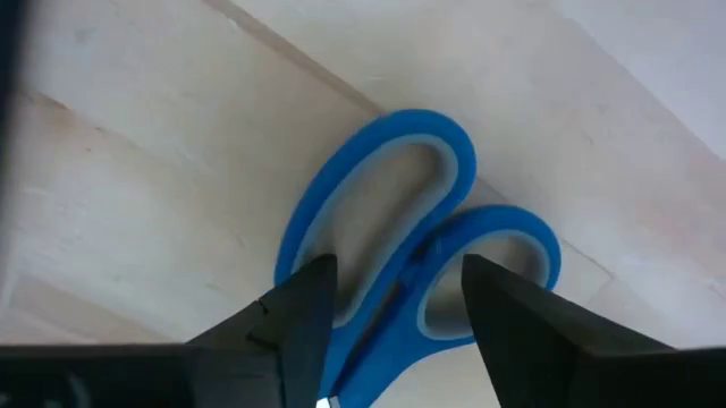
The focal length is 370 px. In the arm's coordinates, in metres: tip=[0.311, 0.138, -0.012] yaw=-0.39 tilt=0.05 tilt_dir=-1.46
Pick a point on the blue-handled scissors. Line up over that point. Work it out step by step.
Blue-handled scissors: at (397, 261)
Going straight down, the gripper lands at: (398, 268)
Gap right in the image ≈ -0.001 m
Gap up in the image ≈ 0.004 m
Image right, in the arm's axes = (cos(yaw), sin(yaw)) = (cos(-0.39), sin(-0.39)) = (0.925, -0.380)
Image up, in the arm's axes = (-sin(yaw), cos(yaw)) = (0.380, 0.925)
Move = gap right · image right + gap up · image up = -0.001 · (0.925, -0.380) + 0.004 · (0.380, 0.925) = (0.001, 0.004) m
New position = tip + move = (0.311, 0.138) + (0.001, 0.004) = (0.312, 0.142) m
Distance to move = √(0.001² + 0.004²) = 0.004 m
Lined up already (within 0.02 m)? 0.004 < 0.02, so yes
